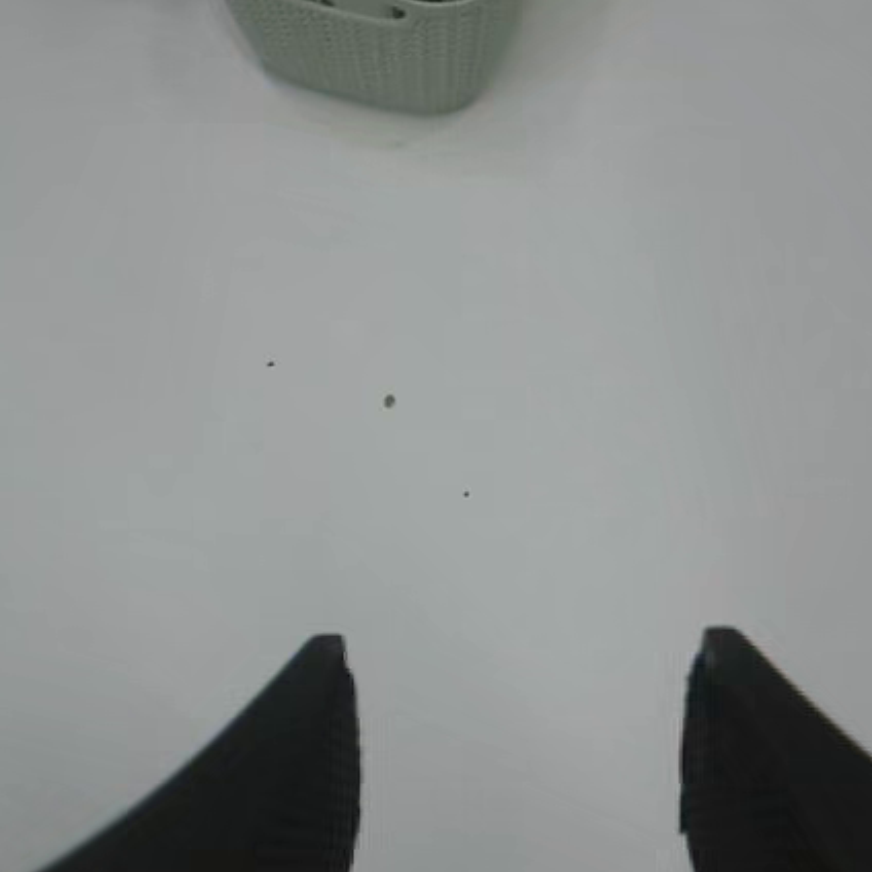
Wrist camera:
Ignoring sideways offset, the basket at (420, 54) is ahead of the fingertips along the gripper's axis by 16 inches.
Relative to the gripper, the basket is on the left.
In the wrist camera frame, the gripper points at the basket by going up.
